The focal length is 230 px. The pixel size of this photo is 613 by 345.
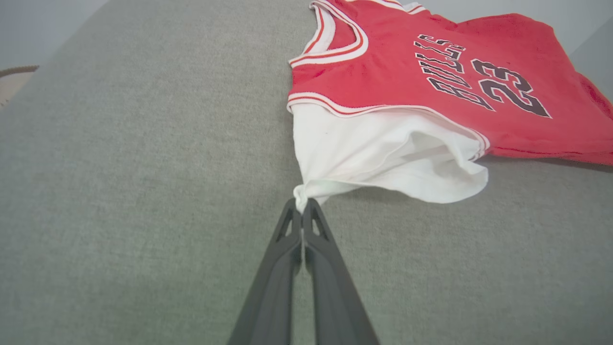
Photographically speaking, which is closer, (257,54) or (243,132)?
(243,132)

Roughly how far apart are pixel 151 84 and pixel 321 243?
23.9cm

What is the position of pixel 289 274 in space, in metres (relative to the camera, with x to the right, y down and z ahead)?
(-0.005, 0.027, 0.069)

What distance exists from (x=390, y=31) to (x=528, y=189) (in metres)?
0.243

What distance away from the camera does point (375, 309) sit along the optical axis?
16.5 cm

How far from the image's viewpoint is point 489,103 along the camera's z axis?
0.252 metres

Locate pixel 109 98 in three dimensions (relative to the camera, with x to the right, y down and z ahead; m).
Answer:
(-0.181, -0.077, 0.209)

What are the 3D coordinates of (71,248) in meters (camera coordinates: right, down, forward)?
(-0.163, 0.046, 0.154)

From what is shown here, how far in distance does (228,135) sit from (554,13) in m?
0.774

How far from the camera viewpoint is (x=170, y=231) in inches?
6.48

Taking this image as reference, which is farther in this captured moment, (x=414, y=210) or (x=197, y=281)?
(x=414, y=210)

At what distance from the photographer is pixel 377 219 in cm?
18.6

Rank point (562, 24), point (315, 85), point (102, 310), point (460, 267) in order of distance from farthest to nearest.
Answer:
point (562, 24)
point (315, 85)
point (460, 267)
point (102, 310)

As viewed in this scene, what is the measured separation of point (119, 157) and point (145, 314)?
0.395 ft

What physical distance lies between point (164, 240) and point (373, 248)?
0.151m

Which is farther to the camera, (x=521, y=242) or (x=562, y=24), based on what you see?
(x=562, y=24)

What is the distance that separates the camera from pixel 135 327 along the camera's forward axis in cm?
14.4

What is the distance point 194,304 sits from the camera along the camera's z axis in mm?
152

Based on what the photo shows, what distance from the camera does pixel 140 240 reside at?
0.161 metres

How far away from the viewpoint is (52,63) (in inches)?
9.24

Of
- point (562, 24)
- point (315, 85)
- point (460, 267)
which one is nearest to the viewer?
point (460, 267)

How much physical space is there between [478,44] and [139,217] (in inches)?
17.86

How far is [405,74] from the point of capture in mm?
252
